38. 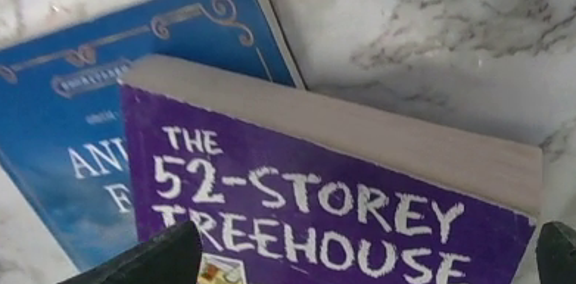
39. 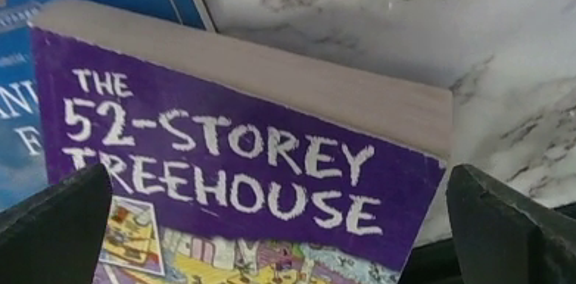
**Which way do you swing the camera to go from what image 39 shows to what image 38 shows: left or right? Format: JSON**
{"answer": "left"}

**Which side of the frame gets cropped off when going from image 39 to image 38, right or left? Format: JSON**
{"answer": "right"}

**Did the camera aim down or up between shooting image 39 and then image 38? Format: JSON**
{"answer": "up"}

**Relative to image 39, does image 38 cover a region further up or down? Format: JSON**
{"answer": "up"}

